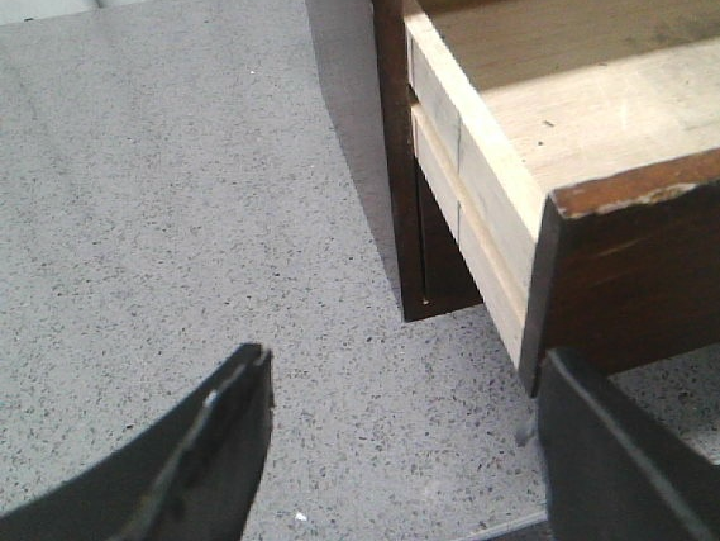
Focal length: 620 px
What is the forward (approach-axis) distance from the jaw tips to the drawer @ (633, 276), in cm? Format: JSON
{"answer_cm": 3.8}
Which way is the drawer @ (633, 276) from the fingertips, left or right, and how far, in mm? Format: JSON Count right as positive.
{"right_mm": 56}
